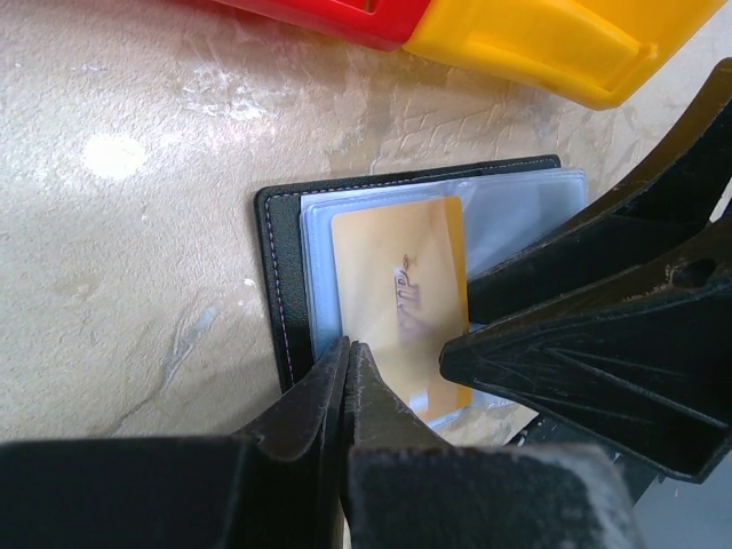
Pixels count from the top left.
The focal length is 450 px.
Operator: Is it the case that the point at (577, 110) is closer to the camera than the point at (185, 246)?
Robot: no
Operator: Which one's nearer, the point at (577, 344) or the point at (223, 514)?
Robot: the point at (223, 514)
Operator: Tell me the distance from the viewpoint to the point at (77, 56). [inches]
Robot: 4 in
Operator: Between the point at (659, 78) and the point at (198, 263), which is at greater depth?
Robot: the point at (659, 78)
